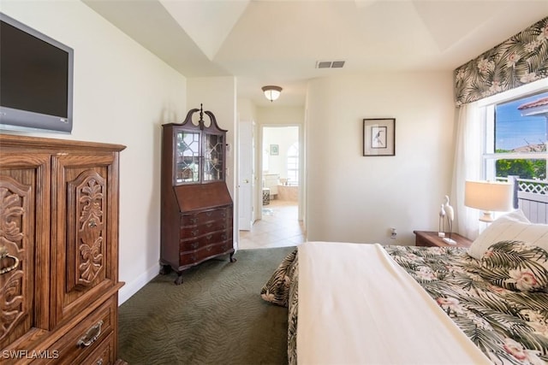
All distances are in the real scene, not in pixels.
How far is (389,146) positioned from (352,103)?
74 cm

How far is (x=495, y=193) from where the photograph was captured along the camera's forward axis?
2150 millimetres

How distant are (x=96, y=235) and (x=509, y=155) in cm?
352

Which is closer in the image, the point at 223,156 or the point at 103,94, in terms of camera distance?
the point at 103,94

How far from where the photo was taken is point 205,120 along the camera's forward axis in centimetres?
341

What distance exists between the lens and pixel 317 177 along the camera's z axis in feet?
11.3

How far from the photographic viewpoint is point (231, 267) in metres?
3.07

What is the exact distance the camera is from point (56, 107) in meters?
1.45

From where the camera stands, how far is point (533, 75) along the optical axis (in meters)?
2.06

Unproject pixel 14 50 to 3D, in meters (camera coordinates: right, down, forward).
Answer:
(-1.27, -0.65, 1.23)

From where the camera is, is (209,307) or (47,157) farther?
(209,307)

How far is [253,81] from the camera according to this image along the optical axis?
3596mm

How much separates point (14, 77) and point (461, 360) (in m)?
2.25

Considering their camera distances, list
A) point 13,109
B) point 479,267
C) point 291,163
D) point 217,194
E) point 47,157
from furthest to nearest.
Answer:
point 291,163 > point 217,194 > point 479,267 > point 13,109 > point 47,157

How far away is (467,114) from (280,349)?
3.13 meters

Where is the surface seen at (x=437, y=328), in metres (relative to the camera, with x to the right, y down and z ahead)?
(0.65, 0.58, 0.99)

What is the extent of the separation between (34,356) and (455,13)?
3576 mm

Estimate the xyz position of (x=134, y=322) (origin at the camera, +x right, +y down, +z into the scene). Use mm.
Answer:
(-1099, 1109, 1969)

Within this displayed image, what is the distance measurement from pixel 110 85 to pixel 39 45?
2.64ft

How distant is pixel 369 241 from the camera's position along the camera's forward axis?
3.32m

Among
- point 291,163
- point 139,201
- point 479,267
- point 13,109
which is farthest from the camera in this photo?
point 291,163

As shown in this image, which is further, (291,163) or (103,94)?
(291,163)

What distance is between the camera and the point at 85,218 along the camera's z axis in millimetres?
1166
